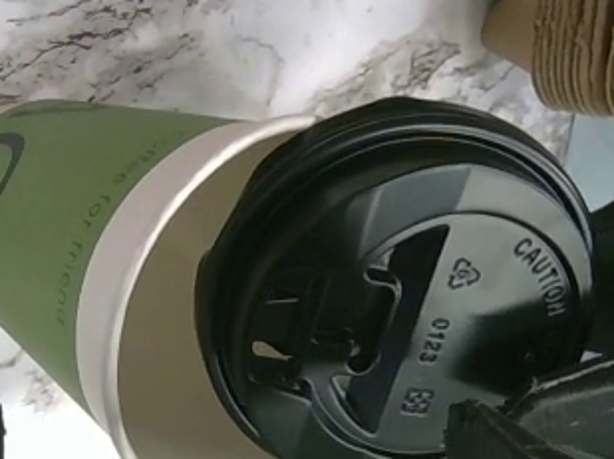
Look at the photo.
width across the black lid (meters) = 0.078
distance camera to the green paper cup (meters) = 0.159
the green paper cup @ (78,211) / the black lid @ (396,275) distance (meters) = 0.065
